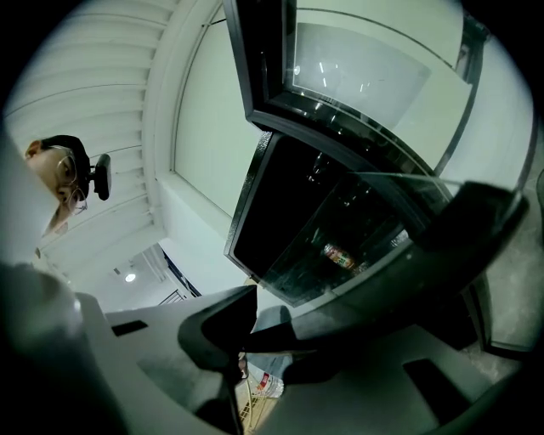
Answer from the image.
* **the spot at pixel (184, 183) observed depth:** 49.6 inches
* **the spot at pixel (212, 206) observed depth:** 46.0 inches
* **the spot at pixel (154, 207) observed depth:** 59.3 inches
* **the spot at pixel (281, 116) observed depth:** 4.4 inches
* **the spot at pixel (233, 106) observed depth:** 27.0 inches
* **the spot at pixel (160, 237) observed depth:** 71.7 inches
